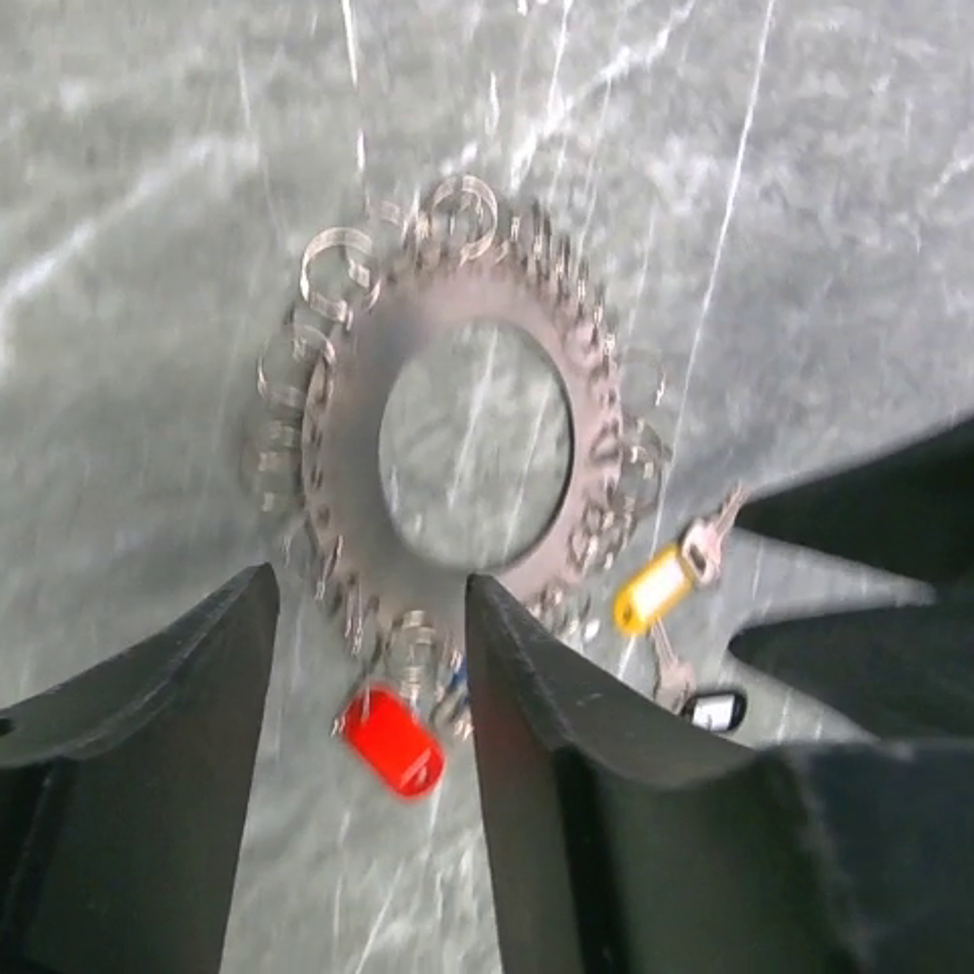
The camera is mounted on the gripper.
Of the yellow-tagged key at (660,583) or the red-tagged key at (382,729), which one would someone be wrong to call the one on the left in this photo?
A) the red-tagged key B) the yellow-tagged key
=> B
If the red-tagged key at (382,729) were in the middle of the frame, which direction, left or right, would the camera turn to put the yellow-tagged key at (660,583) there instead?
A) left B) right
=> B
